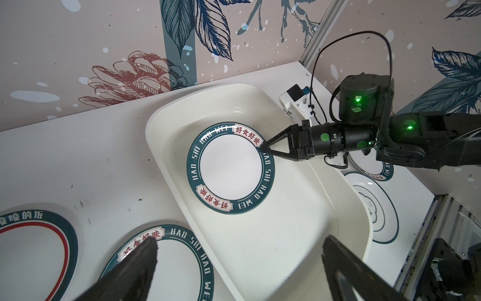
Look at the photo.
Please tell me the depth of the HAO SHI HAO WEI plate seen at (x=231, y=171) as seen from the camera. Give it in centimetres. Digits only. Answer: 36.1
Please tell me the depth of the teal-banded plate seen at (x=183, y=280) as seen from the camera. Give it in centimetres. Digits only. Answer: 29.8
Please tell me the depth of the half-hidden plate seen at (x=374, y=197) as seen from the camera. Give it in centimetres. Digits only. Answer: 49.7
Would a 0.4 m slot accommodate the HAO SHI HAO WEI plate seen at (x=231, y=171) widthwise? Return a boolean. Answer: True
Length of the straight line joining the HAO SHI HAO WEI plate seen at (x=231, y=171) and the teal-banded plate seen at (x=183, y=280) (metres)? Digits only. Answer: 0.199
